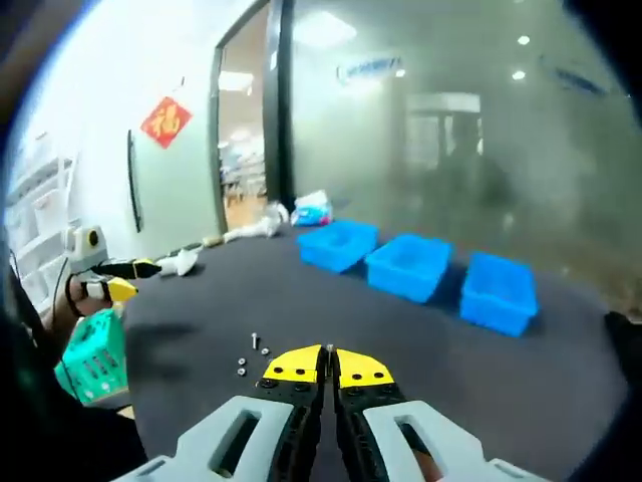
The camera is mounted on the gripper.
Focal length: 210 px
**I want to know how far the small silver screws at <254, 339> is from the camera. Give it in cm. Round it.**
Approximately 24 cm.

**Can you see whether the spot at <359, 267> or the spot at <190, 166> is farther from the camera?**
The spot at <190, 166>.

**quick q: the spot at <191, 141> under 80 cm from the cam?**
Nope.

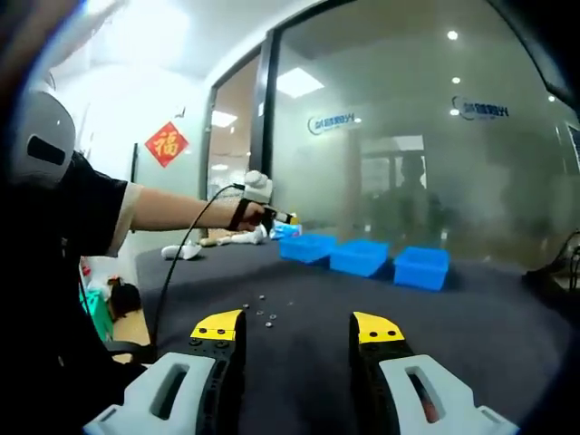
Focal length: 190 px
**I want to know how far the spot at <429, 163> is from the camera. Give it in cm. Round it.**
Approximately 51 cm.

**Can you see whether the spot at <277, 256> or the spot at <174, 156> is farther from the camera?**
The spot at <174, 156>.

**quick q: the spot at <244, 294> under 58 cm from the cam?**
Yep.

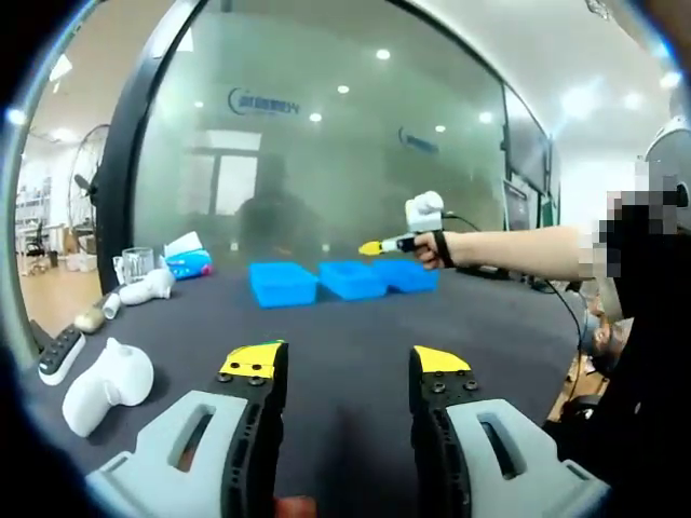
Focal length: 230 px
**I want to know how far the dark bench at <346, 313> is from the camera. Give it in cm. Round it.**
Approximately 45 cm.

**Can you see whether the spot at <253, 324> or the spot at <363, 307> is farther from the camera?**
The spot at <363, 307>.

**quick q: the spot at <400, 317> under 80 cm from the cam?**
Yep.

